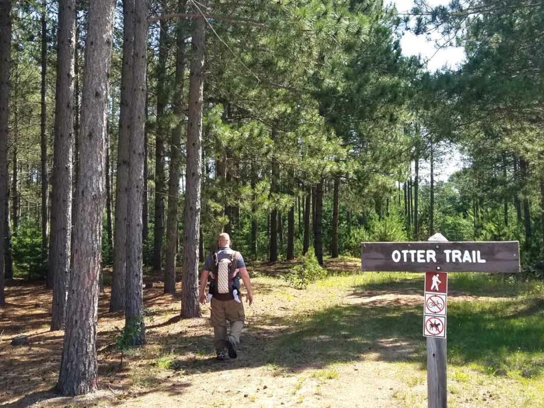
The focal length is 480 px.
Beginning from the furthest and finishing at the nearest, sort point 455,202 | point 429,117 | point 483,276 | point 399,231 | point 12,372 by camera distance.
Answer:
point 455,202, point 399,231, point 483,276, point 429,117, point 12,372

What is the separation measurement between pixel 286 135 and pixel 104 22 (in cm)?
750

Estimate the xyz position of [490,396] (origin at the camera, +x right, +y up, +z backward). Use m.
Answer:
(2.40, -2.11, -5.28)

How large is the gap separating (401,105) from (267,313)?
25.5 feet

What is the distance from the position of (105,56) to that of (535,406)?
614cm

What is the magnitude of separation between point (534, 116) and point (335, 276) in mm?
9028

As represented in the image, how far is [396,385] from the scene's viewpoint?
5778mm

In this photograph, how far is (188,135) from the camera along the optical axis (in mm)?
9851

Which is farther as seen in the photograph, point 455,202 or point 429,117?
point 455,202

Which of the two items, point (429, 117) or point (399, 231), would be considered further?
point (399, 231)

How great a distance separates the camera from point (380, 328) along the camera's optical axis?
30.4ft

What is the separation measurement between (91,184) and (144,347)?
3294 millimetres

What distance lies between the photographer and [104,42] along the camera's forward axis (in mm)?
5780

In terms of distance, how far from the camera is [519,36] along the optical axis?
10.6 metres

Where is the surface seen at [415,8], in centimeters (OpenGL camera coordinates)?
(350, 475, -1171)

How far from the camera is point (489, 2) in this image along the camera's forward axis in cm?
1138

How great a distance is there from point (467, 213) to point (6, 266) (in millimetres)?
37578

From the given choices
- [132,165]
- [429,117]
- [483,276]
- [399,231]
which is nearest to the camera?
[132,165]

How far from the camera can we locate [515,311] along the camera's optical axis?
10691 millimetres

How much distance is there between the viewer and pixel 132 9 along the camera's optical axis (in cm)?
1089

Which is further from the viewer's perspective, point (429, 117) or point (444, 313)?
point (429, 117)

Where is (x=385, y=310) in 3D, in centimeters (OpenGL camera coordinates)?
(267, -250, -1135)

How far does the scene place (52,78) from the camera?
2185cm
